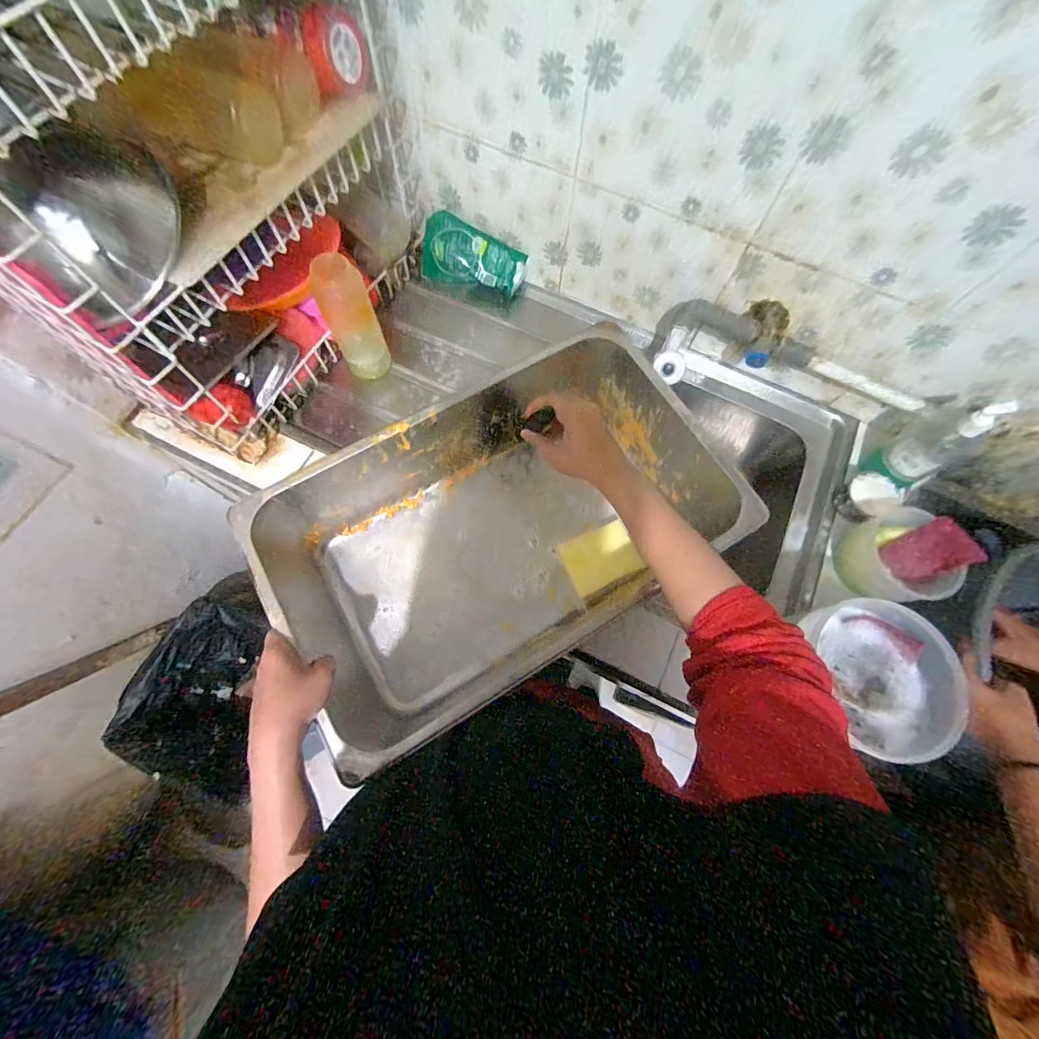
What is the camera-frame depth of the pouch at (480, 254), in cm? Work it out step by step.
Edge pixels: (421, 242), (526, 266)
True size across the view: about 18.6 cm
Size in pixels = sqrt((526 - 421)^2 + (266 - 242)^2) = 108 px
Focal length: about 440 px
Depth = focal length * true size / size in pixels = 440 * 18.6 / 108 = 75.8 cm
